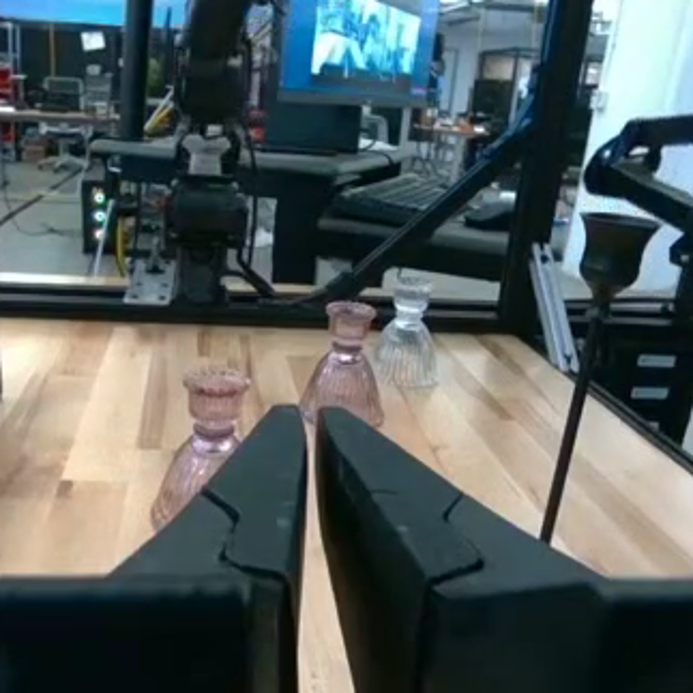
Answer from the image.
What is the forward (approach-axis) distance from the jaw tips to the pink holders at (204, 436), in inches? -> Around 10.0 in to go.
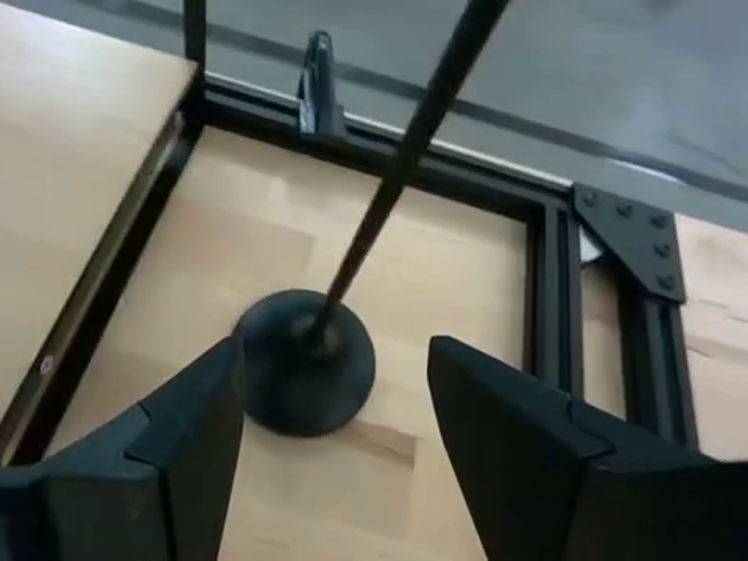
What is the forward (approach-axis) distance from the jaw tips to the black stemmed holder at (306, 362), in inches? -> Around 4.1 in to go.
